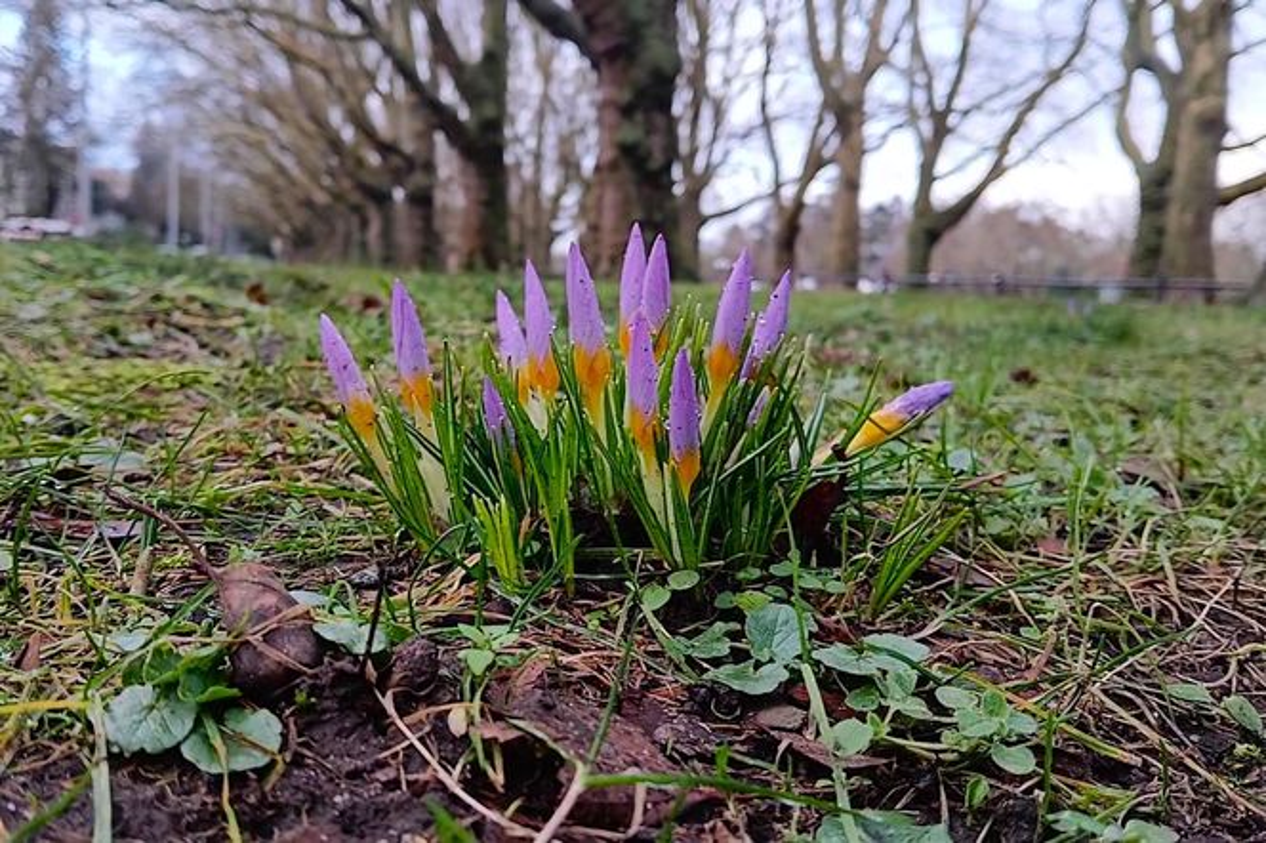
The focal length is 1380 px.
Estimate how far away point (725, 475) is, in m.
0.371
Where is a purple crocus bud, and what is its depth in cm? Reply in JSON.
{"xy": [586, 330], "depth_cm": 38.2}
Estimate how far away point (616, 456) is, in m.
0.377
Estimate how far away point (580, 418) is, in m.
0.377
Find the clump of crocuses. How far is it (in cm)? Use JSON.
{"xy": [607, 428], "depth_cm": 38.0}
